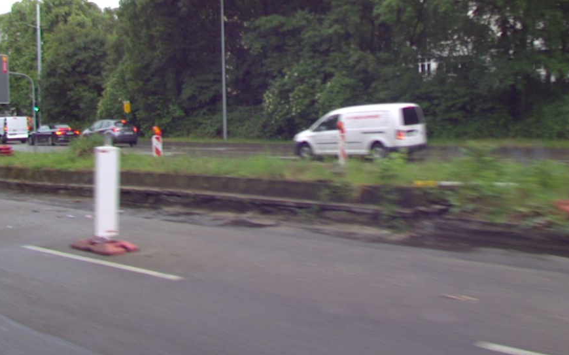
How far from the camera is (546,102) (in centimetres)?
2885

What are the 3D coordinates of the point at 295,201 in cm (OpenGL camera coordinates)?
(18, -39, -1089)

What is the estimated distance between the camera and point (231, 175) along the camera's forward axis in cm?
1248

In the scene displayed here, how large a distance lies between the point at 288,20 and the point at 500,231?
3283 cm

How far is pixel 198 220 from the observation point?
450 inches

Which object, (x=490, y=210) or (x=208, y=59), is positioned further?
(x=208, y=59)

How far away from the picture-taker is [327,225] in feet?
33.1

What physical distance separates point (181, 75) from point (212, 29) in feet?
13.5

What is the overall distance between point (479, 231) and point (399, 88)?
949 inches

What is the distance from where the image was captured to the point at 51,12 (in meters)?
76.6

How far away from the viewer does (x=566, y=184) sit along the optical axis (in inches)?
380

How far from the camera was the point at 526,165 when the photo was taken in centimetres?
1107

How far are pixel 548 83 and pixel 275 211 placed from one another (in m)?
22.9

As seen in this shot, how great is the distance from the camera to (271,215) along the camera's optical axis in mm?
11172

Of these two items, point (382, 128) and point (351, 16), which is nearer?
point (382, 128)

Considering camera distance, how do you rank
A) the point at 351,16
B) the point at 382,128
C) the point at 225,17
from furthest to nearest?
the point at 225,17 → the point at 351,16 → the point at 382,128

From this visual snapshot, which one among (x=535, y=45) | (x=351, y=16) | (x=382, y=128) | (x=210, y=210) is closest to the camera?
(x=210, y=210)

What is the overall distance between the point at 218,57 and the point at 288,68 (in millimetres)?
9265

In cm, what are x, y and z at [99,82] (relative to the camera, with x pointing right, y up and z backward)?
(-1575, 791, -5472)

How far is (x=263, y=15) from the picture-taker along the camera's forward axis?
43065mm

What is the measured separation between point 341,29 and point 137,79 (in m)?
17.5

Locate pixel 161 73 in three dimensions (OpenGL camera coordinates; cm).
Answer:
(-868, 714, -4556)

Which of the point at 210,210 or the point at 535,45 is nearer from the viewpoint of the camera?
the point at 210,210
